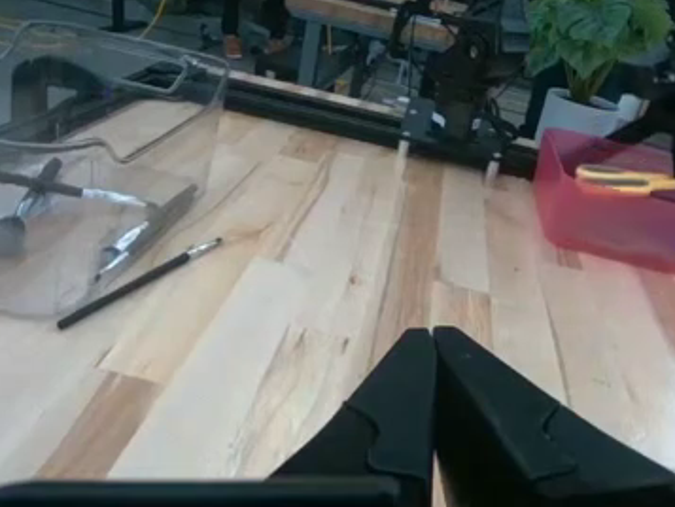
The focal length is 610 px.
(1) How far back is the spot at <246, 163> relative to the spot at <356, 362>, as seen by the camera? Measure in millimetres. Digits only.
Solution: 270
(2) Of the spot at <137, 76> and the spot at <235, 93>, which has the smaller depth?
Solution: spot at <137, 76>
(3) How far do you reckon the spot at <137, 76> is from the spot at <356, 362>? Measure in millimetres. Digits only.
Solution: 455
